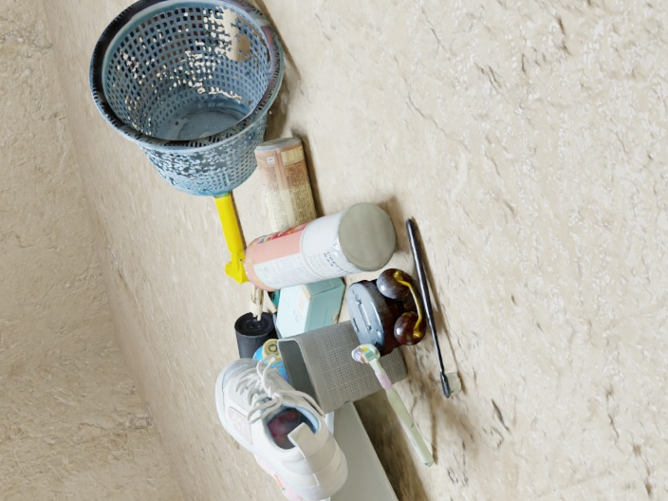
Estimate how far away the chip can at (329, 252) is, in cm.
96.1
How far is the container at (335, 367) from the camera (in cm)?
98.2
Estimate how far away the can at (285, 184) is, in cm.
106.4
